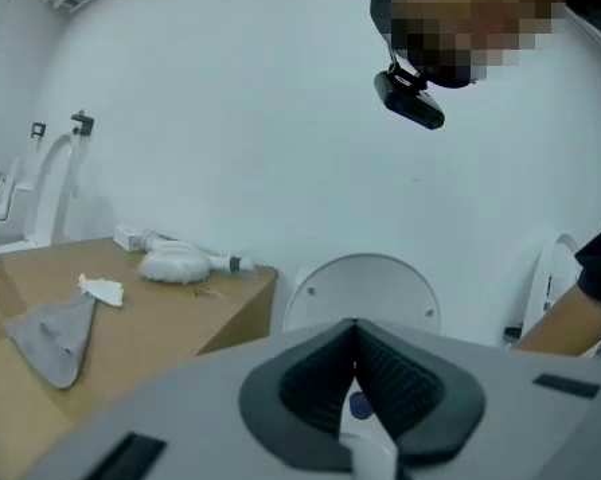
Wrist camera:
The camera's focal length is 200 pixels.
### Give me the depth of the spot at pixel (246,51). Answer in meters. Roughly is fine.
approximately 0.59 m

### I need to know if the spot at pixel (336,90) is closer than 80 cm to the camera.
yes

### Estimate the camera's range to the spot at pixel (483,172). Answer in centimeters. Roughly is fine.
approximately 48 cm

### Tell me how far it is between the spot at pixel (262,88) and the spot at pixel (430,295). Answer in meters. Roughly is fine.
approximately 0.79 m

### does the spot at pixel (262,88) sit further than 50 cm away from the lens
yes

